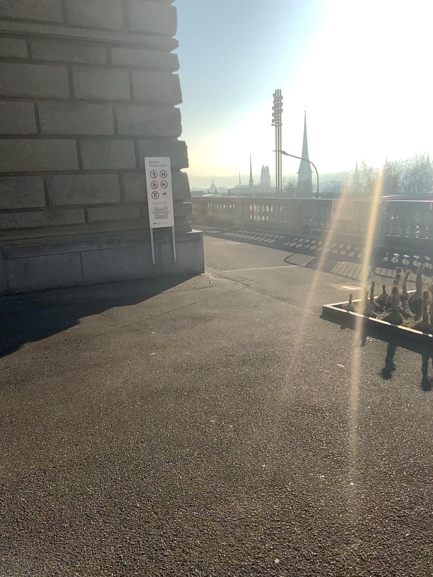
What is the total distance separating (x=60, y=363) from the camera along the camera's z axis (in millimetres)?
4207

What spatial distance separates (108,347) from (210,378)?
1.24 meters

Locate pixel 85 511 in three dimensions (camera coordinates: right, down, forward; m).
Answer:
(-0.62, 1.09, 2.28)

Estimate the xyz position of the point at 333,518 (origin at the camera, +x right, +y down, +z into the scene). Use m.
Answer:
(0.54, 1.07, 2.18)

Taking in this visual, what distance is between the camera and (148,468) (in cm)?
260

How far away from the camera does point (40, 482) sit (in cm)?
253

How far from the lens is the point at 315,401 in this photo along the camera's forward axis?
3.37 metres

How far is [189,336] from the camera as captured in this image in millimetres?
4812

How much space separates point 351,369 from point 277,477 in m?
1.03

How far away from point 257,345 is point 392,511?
95.5 inches

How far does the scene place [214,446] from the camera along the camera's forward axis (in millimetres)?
2824

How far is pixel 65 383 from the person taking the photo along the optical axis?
3.77 m

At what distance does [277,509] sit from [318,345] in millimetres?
2396

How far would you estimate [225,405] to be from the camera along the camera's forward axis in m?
3.35

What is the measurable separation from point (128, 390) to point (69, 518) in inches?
55.8

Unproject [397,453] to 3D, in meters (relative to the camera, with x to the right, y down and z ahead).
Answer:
(1.02, 0.96, 2.69)

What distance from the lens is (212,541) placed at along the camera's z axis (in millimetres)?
2062

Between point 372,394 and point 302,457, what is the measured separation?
103 cm
